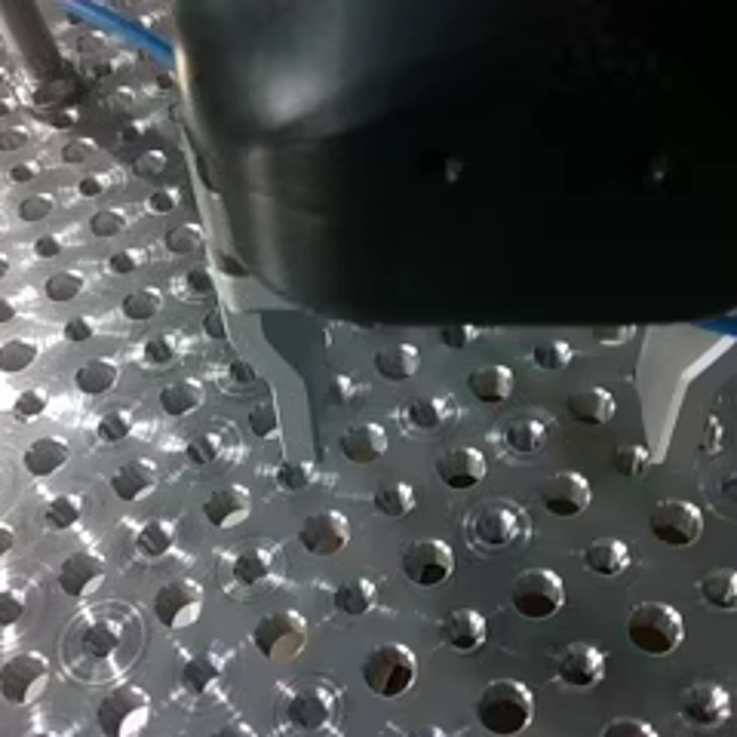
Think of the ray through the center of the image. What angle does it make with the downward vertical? around 36 degrees
